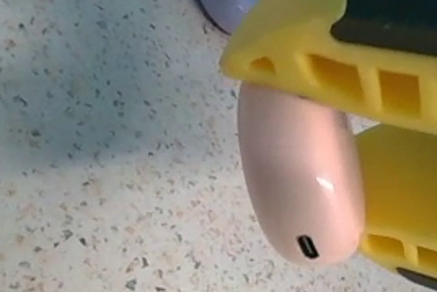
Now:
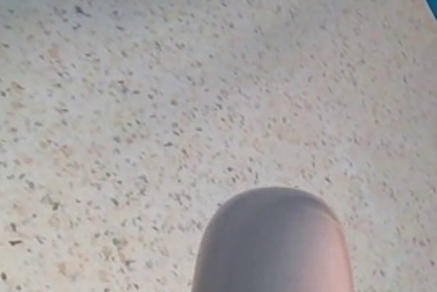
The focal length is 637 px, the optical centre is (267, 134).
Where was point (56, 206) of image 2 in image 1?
[197, 265]
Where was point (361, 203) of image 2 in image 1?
out of view
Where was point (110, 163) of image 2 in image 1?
[245, 239]
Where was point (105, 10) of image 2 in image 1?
hidden
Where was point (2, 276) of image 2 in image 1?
out of view
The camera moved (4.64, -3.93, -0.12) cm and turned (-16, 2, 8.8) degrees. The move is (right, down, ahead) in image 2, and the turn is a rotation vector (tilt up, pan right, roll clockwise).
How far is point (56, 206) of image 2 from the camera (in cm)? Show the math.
Same point in image 1: (197, 265)
Lens distortion: small
Without the rotation = (197, 265) rotated by (16, -2, -8.8) degrees = (183, 97)
Shift in x = 183 - 56 = 127 px
Pixels from centre = 183 - 267 = -84 px
Depth = (focal length * move right - pixels from centre * move ahead) / shift = (637 * 4.64 - (-84) * (-0.12)) / 127 = (2955.68 - 10.08) / 127 = 2945.6 / 127 = 23.2 cm
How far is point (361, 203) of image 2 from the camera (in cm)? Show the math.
Same point in image 1: out of view, so can't triangulate
Depth by eye ~ 38.5 cm
